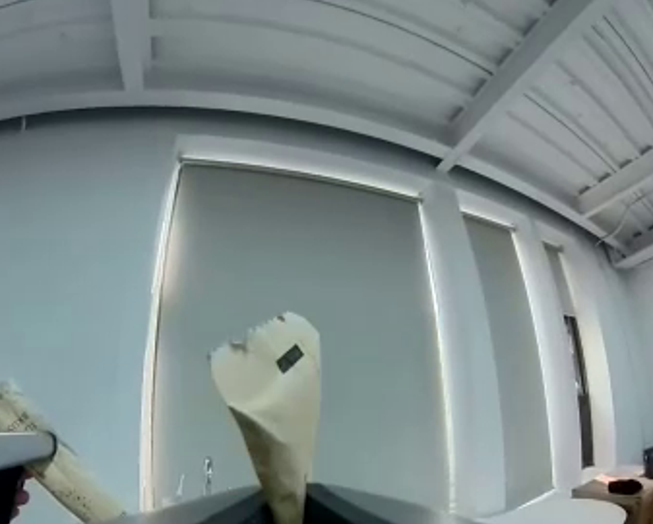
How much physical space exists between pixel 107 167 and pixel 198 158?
1.722 ft

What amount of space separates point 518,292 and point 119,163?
2.916 metres

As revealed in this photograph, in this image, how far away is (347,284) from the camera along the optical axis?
1.658m

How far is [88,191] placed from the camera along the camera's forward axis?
124.2 centimetres

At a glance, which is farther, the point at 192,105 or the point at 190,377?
the point at 192,105

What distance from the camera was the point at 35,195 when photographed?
3.725 ft

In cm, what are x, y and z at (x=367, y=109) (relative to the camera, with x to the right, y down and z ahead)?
(26.5, -97.0, 185.3)

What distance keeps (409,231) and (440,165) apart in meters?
0.555

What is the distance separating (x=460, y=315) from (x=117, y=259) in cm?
184.0

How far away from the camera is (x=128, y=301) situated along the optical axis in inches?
42.73

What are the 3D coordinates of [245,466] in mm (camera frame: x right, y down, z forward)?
(-347, 881, 1035)

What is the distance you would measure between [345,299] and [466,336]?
0.729 meters

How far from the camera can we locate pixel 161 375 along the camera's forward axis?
1099 mm

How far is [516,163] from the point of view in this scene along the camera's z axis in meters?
2.334

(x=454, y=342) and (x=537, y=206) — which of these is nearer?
(x=454, y=342)

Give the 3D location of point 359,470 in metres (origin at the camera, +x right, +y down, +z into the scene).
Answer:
(0.188, 1.004, 1.199)

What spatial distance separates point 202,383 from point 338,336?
721 mm

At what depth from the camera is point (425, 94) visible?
1.852m

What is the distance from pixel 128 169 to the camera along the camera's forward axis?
53.82 inches

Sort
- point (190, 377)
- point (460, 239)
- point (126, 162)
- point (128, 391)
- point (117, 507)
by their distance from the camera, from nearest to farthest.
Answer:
point (117, 507)
point (128, 391)
point (190, 377)
point (126, 162)
point (460, 239)

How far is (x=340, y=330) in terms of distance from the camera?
1.509m

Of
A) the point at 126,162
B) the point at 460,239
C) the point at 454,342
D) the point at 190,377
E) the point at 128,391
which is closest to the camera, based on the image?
the point at 128,391

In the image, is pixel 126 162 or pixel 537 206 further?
pixel 537 206
